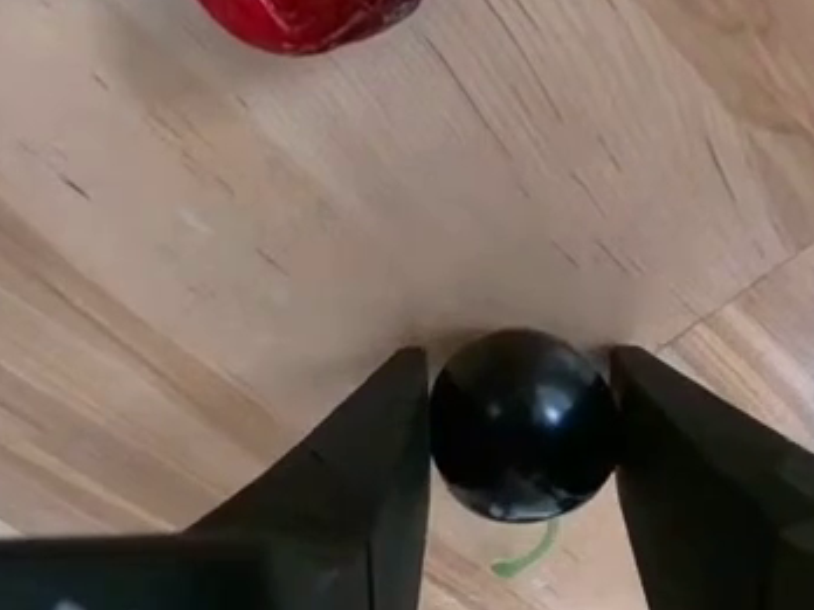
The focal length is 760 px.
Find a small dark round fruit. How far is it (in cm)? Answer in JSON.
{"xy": [522, 398], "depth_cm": 9.3}
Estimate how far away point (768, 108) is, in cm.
9.4
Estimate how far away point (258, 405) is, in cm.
11.8
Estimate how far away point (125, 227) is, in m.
0.104
